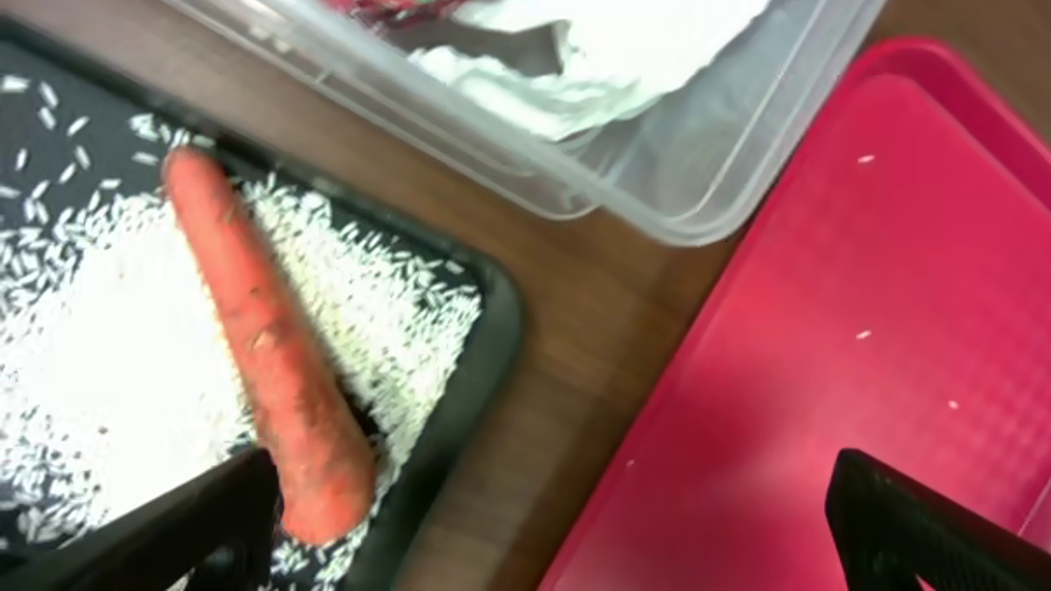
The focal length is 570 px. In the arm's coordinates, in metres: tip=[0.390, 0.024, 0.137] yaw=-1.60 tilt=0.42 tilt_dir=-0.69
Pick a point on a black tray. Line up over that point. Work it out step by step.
Black tray: at (490, 353)
Where the gripper would land: (463, 317)
Offset right in the image ≈ 0.011 m
Offset up in the image ≈ -0.016 m
Image right, in the arm's axes = (cos(yaw), sin(yaw)) = (cos(-1.60), sin(-1.60)) = (-0.029, -1.000)
Image up, in the arm's axes = (-sin(yaw), cos(yaw)) = (1.000, -0.029)
Move = offset right * image right + offset up * image up = 0.011 * (-0.029, -1.000) + (-0.016) * (1.000, -0.029) = (-0.016, -0.011) m
New position = tip + move = (0.390, 0.024) + (-0.016, -0.011) = (0.374, 0.013) m
Length of the move = sqrt((-0.016)^2 + (-0.011)^2) = 0.019 m
Already lined up (within 0.02 m)? 0.019 < 0.02, so yes
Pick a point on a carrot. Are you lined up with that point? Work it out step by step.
Carrot: at (307, 427)
Where the gripper would land: (463, 317)
Offset right in the image ≈ -0.056 m
Offset up in the image ≈ -0.030 m
Image right, in the arm's axes = (cos(yaw), sin(yaw)) = (cos(-1.60), sin(-1.60)) = (-0.029, -1.000)
Image up, in the arm's axes = (-sin(yaw), cos(yaw)) = (1.000, -0.029)
Move = offset right * image right + offset up * image up = -0.056 * (-0.029, -1.000) + (-0.030) * (1.000, -0.029) = (-0.028, 0.057) m
New position = tip + move = (0.390, 0.024) + (-0.028, 0.057) = (0.362, 0.081) m
Length of the move = sqrt((-0.028)^2 + 0.057^2) = 0.064 m
Lined up (within 0.02 m)? 0.064 >= 0.02, so no
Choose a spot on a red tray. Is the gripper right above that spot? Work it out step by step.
Red tray: at (900, 337)
Where the gripper would land: (463, 317)
Offset right in the image ≈ 0.230 m
Offset up in the image ≈ -0.021 m
Image right, in the arm's axes = (cos(yaw), sin(yaw)) = (cos(-1.60), sin(-1.60)) = (-0.029, -1.000)
Image up, in the arm's axes = (-sin(yaw), cos(yaw)) = (1.000, -0.029)
Move = offset right * image right + offset up * image up = 0.230 * (-0.029, -1.000) + (-0.021) * (1.000, -0.029) = (-0.028, -0.229) m
New position = tip + move = (0.390, 0.024) + (-0.028, -0.229) = (0.362, -0.205) m
Length of the move = sqrt((-0.028)^2 + (-0.229)^2) = 0.231 m
Lined up (within 0.02 m)? 0.231 >= 0.02, so no
